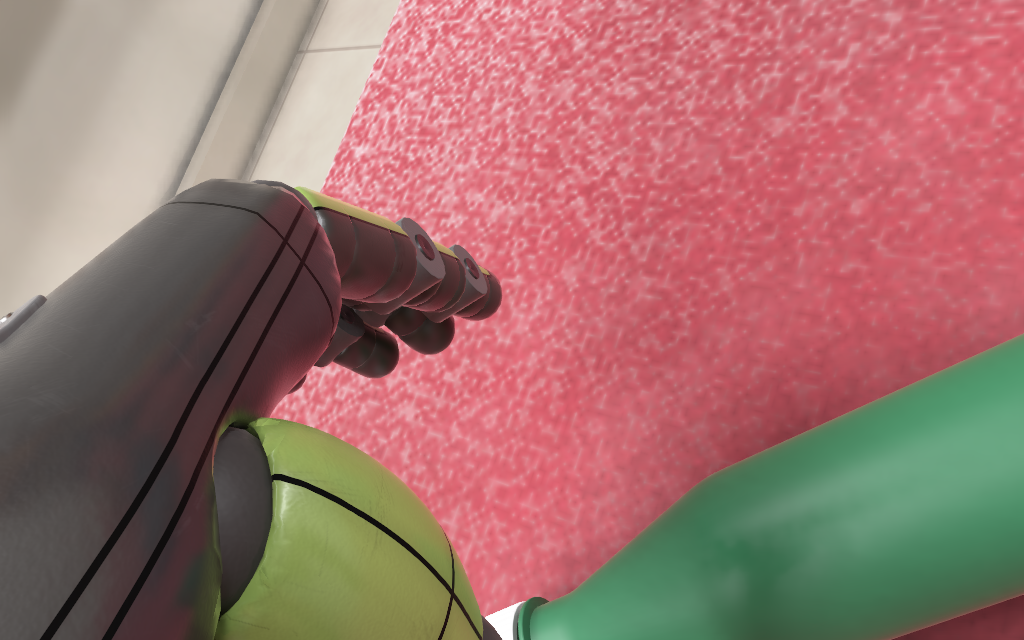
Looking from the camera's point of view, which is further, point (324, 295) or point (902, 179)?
point (902, 179)

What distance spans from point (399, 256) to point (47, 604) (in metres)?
0.107

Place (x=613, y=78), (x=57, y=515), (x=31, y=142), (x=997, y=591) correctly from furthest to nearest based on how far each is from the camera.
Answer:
(x=31, y=142) > (x=613, y=78) > (x=997, y=591) > (x=57, y=515)

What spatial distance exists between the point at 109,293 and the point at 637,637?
163mm

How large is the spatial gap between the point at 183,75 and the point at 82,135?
0.261 meters

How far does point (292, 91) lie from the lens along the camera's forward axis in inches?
75.99

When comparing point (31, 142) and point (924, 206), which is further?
point (31, 142)

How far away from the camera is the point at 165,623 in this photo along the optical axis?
0.252 feet

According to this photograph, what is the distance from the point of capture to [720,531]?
0.204 metres

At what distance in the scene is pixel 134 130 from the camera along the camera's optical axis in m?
1.786

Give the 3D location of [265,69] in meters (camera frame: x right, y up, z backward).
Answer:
(-0.556, 0.565, -1.922)

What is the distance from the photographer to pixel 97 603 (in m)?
0.072

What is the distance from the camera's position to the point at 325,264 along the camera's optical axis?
13.1cm

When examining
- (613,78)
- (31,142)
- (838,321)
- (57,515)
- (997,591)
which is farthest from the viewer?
(31,142)

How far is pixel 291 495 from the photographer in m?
0.095

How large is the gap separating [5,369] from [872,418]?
6.98 inches

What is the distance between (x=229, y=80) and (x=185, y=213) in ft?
6.384

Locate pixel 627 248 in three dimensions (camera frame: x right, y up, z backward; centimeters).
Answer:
(4.2, 2.6, -31.2)

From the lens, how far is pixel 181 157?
1.874 metres

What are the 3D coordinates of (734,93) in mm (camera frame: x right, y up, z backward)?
(81, 82, -310)

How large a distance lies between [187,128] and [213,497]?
1.962m

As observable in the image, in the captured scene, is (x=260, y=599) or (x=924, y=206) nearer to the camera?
(x=260, y=599)

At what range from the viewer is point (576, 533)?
28.2 centimetres
